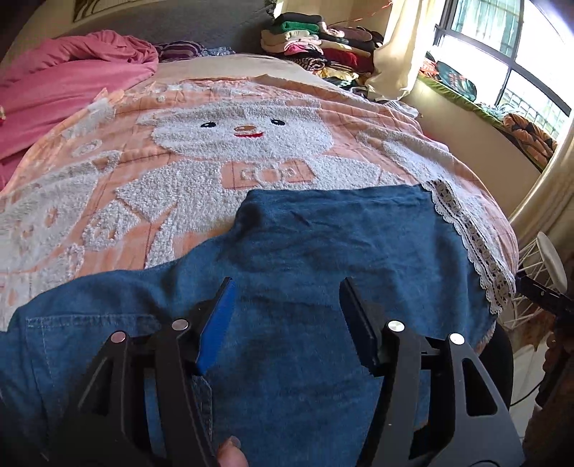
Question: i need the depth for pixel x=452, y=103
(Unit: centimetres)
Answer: roughly 112.1 centimetres

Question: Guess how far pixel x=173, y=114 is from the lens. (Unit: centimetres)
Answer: roughly 30.8 centimetres

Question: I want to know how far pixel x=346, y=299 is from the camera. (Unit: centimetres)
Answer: roughly 10.0 centimetres

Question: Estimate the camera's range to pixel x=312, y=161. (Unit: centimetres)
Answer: roughly 27.3 centimetres

